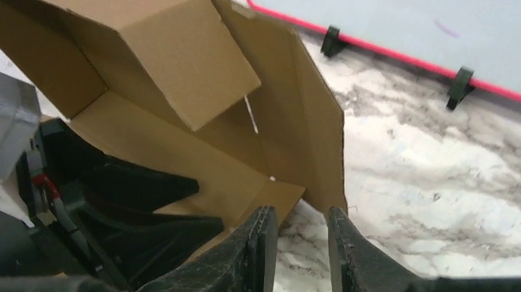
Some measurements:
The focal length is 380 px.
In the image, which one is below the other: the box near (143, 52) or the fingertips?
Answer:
the fingertips
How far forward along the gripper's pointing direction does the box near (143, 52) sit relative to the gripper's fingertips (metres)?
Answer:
0.076 m
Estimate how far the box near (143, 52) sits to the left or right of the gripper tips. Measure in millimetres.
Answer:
left: 77 mm
